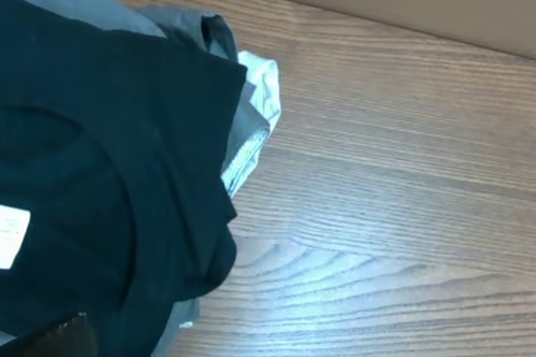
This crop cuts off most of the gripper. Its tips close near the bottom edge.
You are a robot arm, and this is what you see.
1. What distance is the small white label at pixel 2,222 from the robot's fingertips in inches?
9.8 in.
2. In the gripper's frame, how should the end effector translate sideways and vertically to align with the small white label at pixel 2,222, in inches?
7.1 in left, then 2.8 in down.
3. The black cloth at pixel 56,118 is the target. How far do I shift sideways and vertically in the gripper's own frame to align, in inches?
6.5 in left, then 1.1 in down.
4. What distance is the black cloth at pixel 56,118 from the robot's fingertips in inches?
10.4 in.
